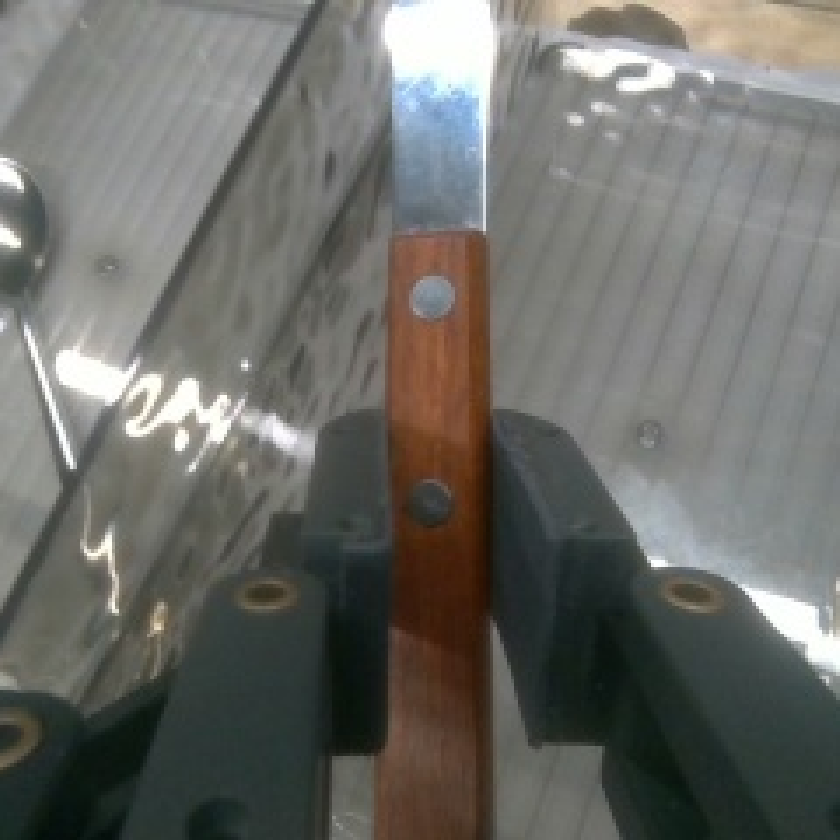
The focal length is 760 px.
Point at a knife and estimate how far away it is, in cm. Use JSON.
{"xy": [435, 778], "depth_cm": 8.0}
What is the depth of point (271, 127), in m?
0.174
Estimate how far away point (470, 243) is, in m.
0.084
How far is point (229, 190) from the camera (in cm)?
16.6
